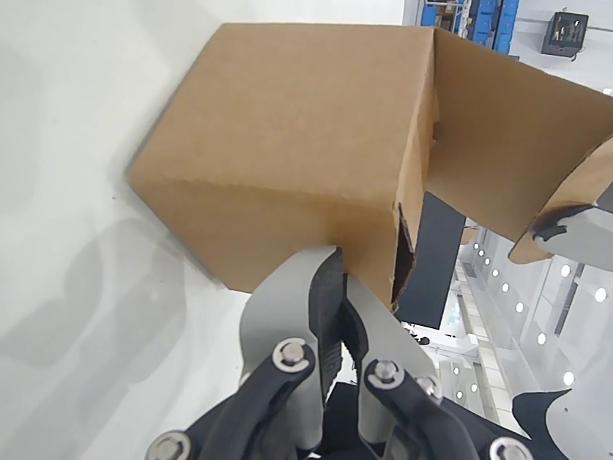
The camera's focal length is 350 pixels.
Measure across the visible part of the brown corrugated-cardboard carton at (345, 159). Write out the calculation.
True span ≈ 15.9 cm
Opposite edges: (146, 141), (601, 184)
Span in the image = √((601 - 146)² + (184 - 141)²) = 457 px
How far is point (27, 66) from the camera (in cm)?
7.2
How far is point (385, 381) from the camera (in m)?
0.083
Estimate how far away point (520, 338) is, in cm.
616.4
